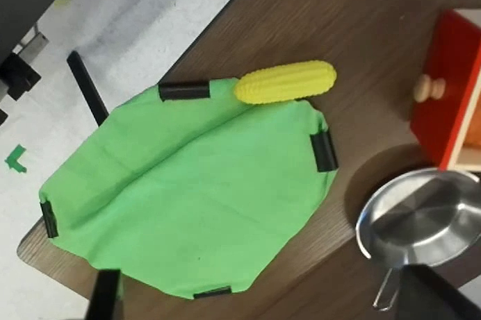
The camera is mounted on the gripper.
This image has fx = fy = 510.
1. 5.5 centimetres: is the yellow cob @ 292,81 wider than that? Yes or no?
no
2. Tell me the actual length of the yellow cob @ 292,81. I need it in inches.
3.7 inches
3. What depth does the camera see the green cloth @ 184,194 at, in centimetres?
57.3 centimetres
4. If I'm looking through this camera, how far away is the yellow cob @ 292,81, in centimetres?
47.2 centimetres
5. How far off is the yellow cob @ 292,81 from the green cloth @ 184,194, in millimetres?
172 millimetres
